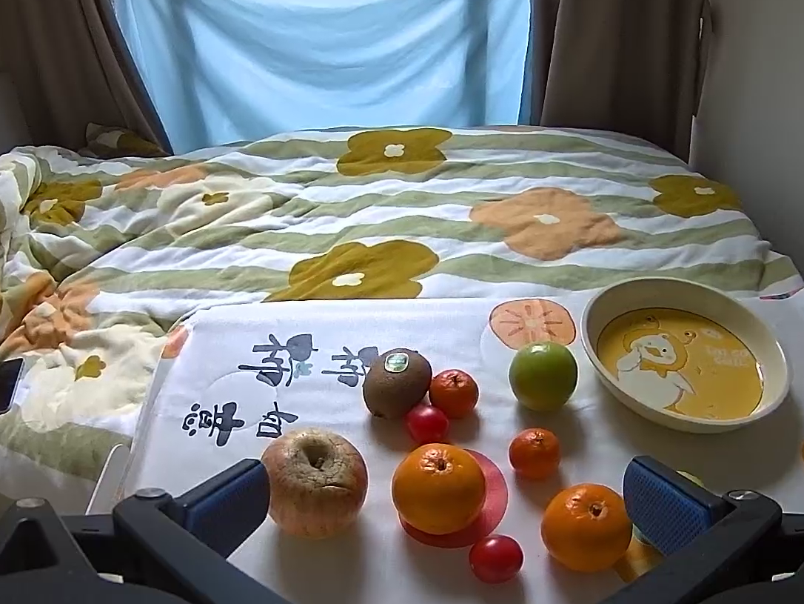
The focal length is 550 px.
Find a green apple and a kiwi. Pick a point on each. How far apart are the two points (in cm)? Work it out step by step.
Green apple: at (543, 370), depth ≈ 41.4 cm
Kiwi: at (395, 387), depth ≈ 41.5 cm
Offset in the image plane ≈ 11.3 cm
Depth offset = 41.5 - 41.4 = 0.1 cm
Total distance = √(offset in the image plane² + depth offset²) = √(11.3² + 0.1²) = 11.3 cm
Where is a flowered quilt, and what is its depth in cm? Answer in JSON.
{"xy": [70, 263], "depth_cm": 94.7}
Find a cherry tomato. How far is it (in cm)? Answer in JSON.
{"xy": [494, 557], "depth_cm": 31.3}
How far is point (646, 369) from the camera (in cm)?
46.4
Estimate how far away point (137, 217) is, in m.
1.056
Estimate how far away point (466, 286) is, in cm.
86.5
